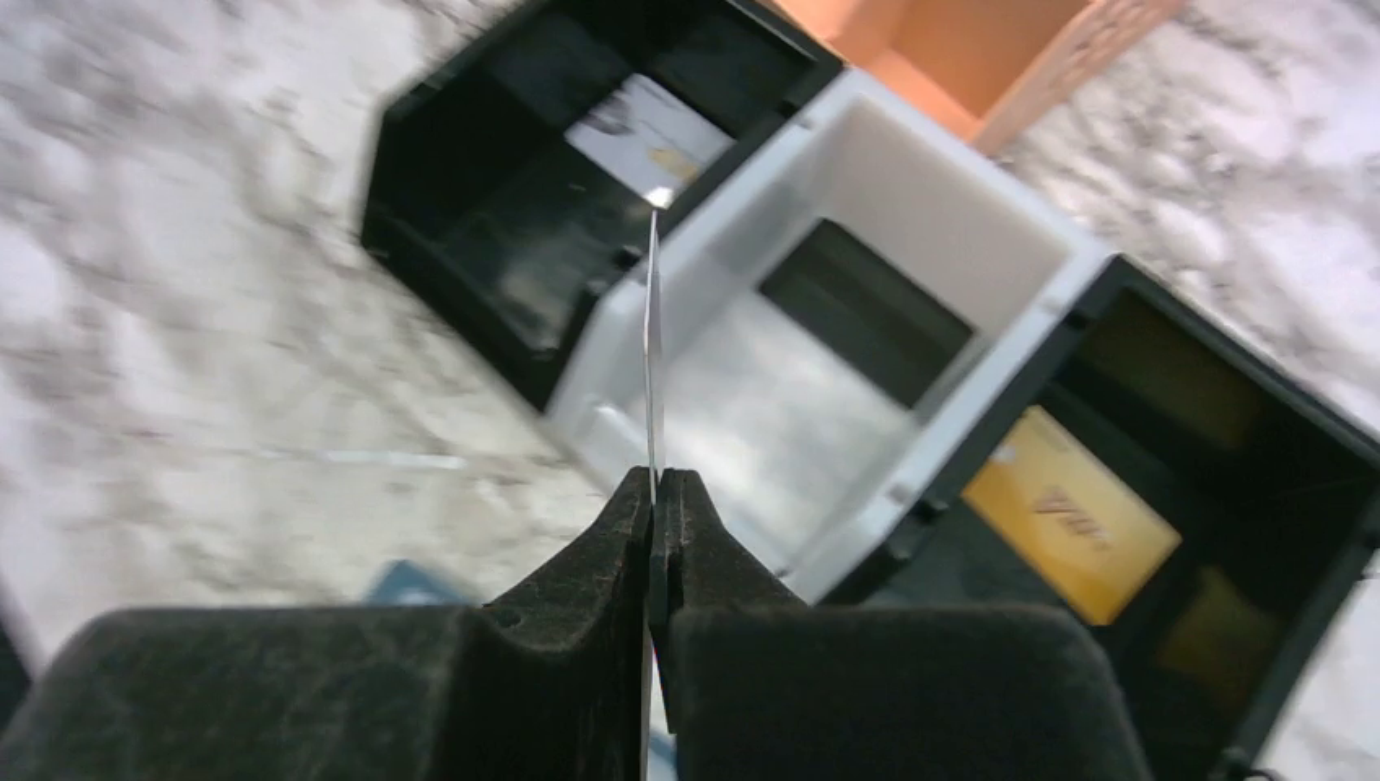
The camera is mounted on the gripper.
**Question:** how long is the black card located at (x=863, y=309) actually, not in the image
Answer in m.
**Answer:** about 0.088 metres

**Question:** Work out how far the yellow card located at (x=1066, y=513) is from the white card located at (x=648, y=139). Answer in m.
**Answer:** about 0.259 metres

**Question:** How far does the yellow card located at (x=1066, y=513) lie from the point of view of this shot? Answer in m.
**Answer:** about 0.295 metres

